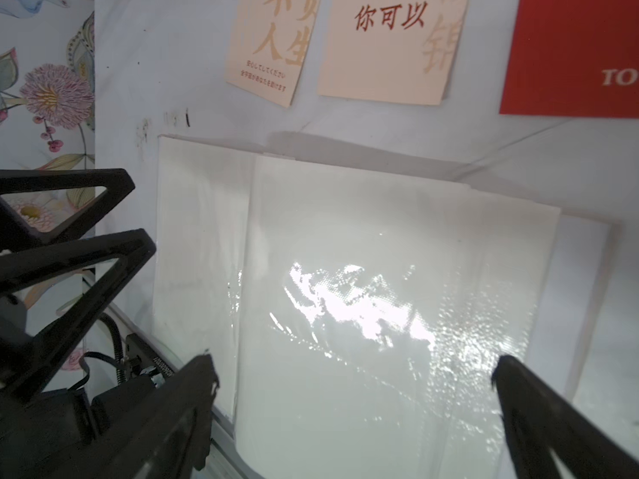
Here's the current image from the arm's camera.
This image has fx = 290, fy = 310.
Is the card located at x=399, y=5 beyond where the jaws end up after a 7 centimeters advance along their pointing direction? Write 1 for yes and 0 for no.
1
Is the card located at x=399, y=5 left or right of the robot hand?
right
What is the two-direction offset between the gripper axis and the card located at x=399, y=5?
right: 2.7 centimeters, then up: 11.4 centimeters
